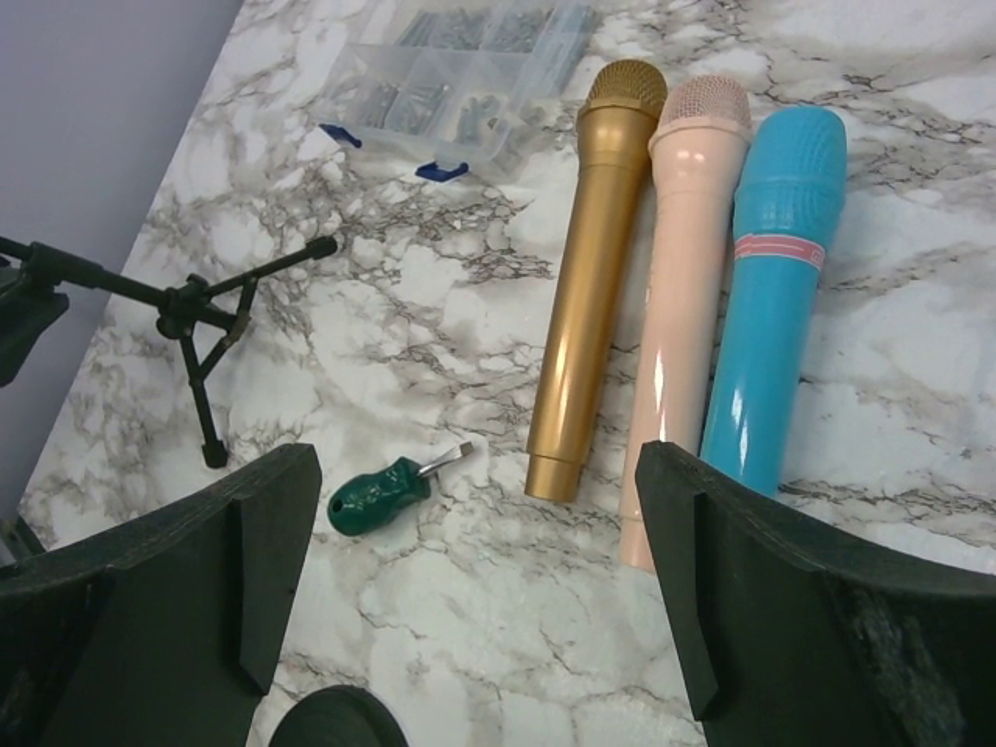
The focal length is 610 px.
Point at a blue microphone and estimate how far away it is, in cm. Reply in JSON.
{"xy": [794, 179], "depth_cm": 25.2}
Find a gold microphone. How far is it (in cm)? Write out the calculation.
Pixel: (620, 112)
Opposite edges: (538, 497), (631, 61)
Apparent size = √((631 − 538)² + (497 − 61)²) = 446 px
Physical size ≈ 23.0 cm
Distance = focal length × physical size ÷ apparent size = 610 × 23.0 ÷ 446 = 31.5 cm
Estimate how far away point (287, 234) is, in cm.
51.7
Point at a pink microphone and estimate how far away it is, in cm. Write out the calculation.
Pixel: (701, 143)
Opposite edges: (629, 564), (711, 76)
Apparent size = √((711 − 629)² + (564 − 76)²) = 495 px
Physical size ≈ 22.8 cm
Distance = focal length × physical size ÷ apparent size = 610 × 22.8 ÷ 495 = 28.1 cm
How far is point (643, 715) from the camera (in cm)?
26.8
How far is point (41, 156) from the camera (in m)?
0.63
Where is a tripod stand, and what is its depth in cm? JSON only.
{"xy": [28, 294], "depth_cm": 38.3}
